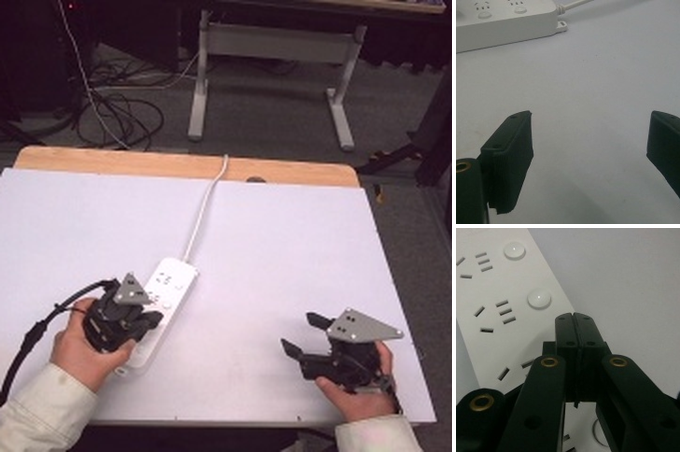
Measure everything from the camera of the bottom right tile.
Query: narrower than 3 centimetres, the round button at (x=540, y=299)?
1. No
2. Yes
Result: 2
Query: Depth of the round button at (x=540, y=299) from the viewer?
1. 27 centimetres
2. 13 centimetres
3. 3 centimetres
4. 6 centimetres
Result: 2
